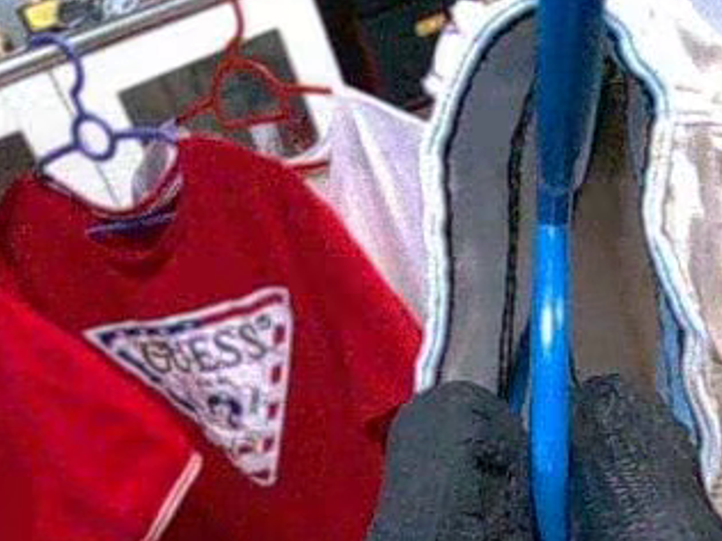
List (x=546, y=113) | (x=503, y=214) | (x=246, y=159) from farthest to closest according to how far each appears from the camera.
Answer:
(x=246, y=159)
(x=503, y=214)
(x=546, y=113)

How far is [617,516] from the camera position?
7.0cm

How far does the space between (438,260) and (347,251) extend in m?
0.625

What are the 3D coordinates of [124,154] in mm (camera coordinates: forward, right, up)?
(838, -201, 99)

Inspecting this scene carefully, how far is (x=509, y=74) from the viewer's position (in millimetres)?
135

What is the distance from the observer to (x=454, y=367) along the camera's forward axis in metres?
0.134

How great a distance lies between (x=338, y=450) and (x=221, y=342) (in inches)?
5.61

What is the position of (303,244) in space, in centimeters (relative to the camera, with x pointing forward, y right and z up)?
(76.8, -4.4, 2.1)

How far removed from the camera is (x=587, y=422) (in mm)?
86

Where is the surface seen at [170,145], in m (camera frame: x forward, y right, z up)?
(0.800, -0.155, 0.102)

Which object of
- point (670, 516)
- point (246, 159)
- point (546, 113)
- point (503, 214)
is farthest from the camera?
point (246, 159)

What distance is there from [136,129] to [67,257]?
14.4 cm

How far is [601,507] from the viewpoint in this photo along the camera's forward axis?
7.1 cm

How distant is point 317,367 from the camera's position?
815mm

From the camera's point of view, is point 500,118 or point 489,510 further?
point 500,118

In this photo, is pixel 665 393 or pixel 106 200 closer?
pixel 665 393

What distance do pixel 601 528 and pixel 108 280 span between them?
0.830m

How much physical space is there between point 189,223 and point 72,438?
202 mm

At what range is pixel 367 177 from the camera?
2.696 feet

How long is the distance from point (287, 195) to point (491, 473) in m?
0.686

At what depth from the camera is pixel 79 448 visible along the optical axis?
2.367ft

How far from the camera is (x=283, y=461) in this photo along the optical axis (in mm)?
878
